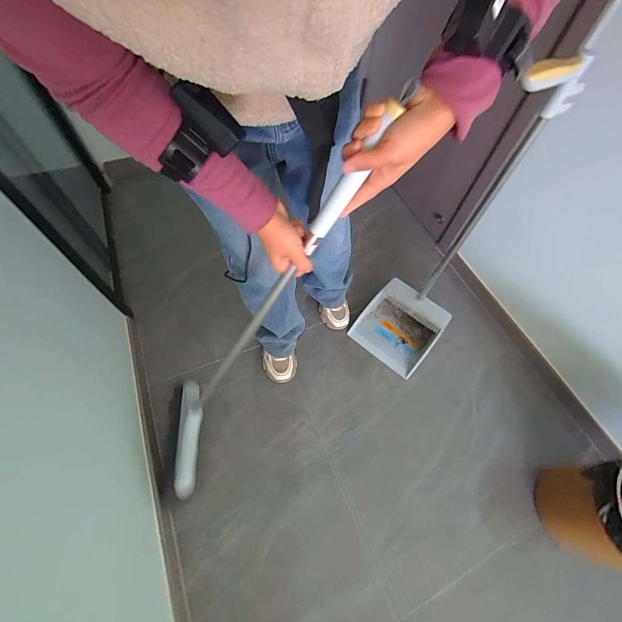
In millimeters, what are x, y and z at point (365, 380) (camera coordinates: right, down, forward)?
(185, 237, 1015)

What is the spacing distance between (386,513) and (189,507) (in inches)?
21.01

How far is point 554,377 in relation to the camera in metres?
0.995

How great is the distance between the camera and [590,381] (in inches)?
34.70

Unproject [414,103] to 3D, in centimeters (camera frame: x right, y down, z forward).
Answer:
(10.3, -20.6, 30.0)

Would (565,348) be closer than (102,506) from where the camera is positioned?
No

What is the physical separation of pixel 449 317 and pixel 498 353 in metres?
0.248

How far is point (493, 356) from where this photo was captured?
41.67 inches

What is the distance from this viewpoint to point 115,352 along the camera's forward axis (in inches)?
33.16

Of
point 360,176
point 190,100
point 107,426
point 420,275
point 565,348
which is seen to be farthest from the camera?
point 420,275

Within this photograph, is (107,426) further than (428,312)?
No

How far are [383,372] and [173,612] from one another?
2.644ft

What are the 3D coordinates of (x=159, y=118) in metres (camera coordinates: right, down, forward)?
(-0.146, -0.186, 0.297)

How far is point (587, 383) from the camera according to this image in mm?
894

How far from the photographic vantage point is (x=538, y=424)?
0.962m

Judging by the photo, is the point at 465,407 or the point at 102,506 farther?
the point at 465,407

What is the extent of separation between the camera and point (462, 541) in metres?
0.785

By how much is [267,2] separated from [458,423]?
3.490 ft

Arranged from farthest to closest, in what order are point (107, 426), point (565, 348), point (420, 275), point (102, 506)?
point (420, 275) > point (565, 348) > point (107, 426) > point (102, 506)

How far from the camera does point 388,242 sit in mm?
1303

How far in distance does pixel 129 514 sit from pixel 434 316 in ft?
3.317

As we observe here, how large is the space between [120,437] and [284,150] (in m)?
0.781

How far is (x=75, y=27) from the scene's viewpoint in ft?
0.739
